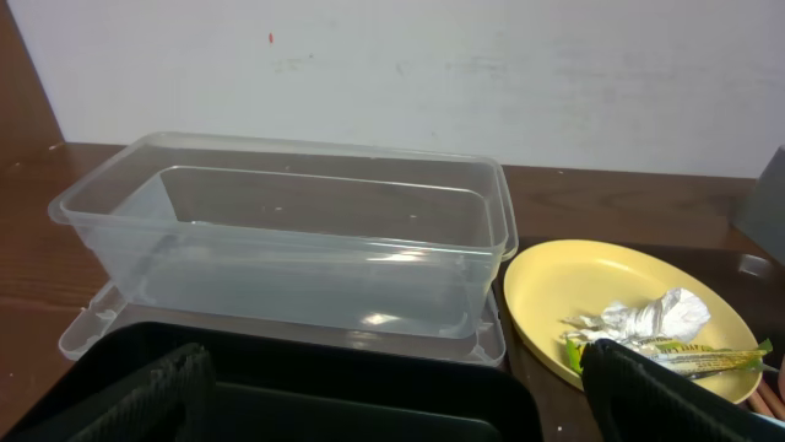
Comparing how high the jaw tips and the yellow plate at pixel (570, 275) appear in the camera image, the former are lower.
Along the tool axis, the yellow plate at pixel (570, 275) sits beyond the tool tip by 10 in.
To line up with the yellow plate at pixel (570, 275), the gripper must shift right.
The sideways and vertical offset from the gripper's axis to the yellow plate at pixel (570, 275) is 7 in to the right and 5 in down.
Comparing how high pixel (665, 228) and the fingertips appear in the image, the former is higher.
